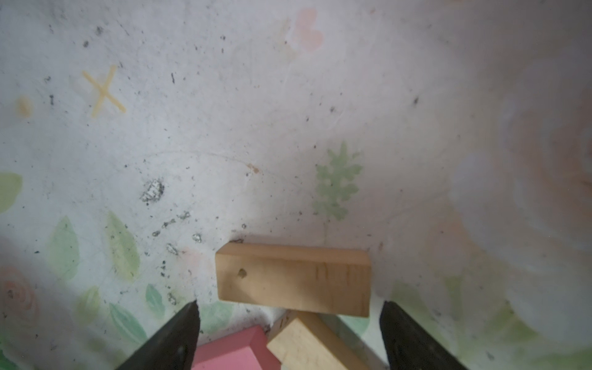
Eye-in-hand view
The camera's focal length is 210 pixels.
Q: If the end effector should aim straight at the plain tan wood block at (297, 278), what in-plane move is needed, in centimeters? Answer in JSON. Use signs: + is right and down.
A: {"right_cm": 0.4, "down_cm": -1.0}
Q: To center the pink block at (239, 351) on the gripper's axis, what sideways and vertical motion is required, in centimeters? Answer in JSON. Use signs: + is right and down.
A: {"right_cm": -2.6, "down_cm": 3.2}
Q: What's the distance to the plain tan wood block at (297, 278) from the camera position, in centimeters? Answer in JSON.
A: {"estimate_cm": 9.9}
